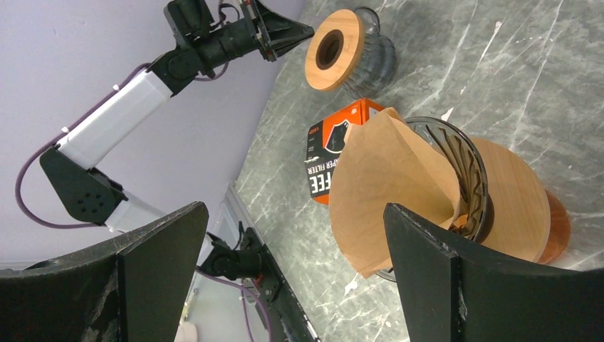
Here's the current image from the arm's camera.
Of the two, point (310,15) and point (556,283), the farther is point (310,15).
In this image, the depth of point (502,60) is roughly 365 millimetres.
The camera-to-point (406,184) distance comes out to 246 millimetres.
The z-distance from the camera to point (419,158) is 220 millimetres.
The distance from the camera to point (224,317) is 836 millimetres.
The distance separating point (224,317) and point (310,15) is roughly 807 millimetres.
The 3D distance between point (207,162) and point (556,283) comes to 875 millimetres.
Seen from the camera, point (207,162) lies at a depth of 862 millimetres.
